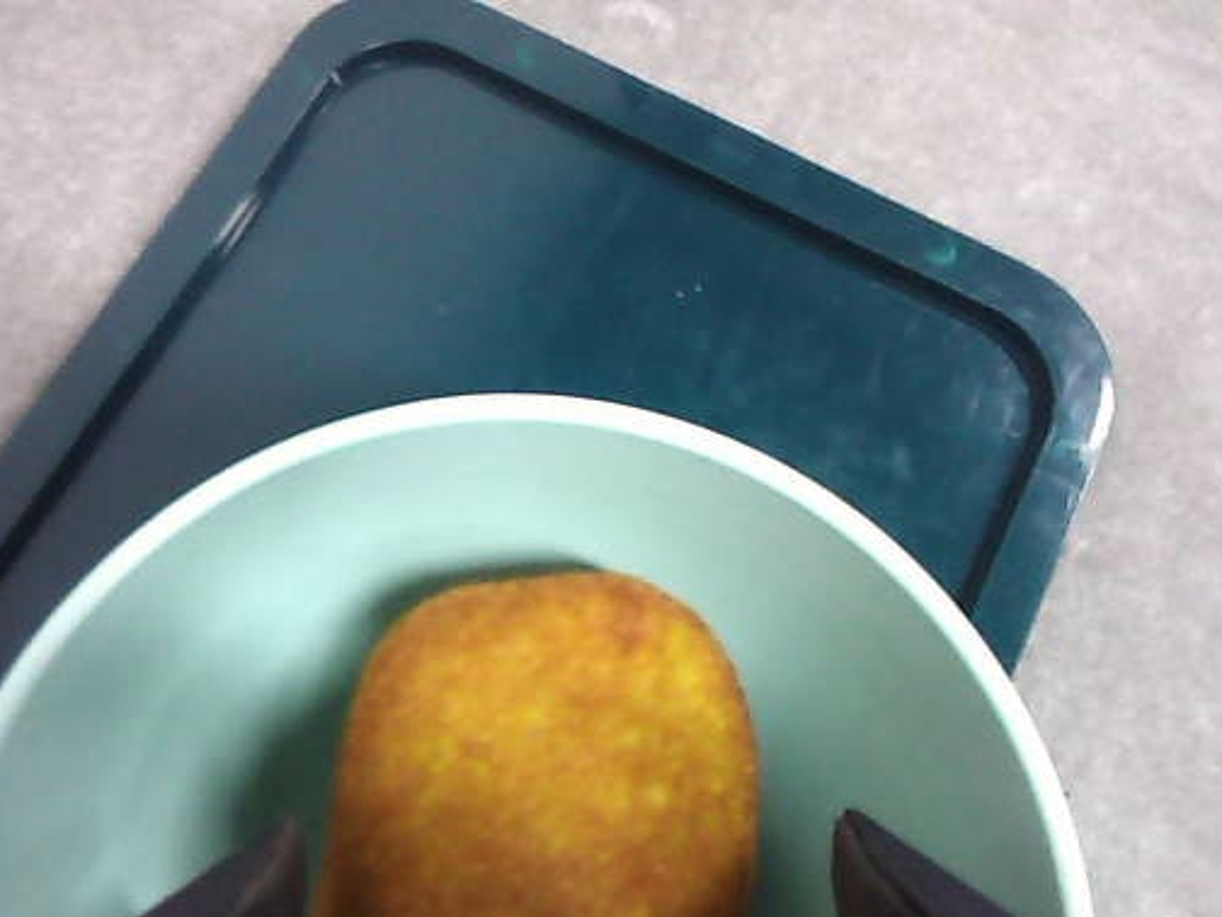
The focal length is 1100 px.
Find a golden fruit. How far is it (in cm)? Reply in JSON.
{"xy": [537, 855], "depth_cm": 13.1}
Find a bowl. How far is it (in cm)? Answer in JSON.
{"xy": [871, 658], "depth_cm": 13.5}
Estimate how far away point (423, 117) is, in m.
0.209
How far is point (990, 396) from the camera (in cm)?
19.9
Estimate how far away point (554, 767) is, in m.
0.133
